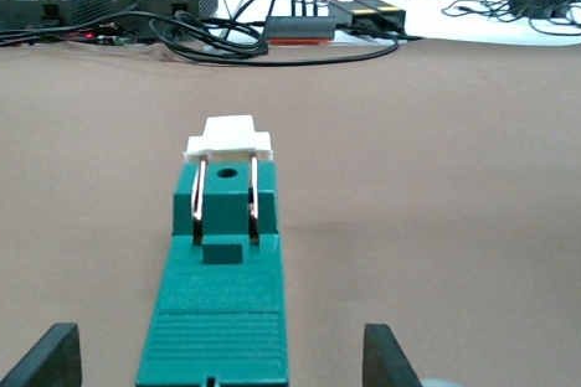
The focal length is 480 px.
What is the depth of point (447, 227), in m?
0.247
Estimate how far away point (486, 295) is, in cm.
20.2
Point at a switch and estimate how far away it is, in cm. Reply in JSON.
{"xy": [214, 331], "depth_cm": 14.8}
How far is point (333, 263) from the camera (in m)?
0.223
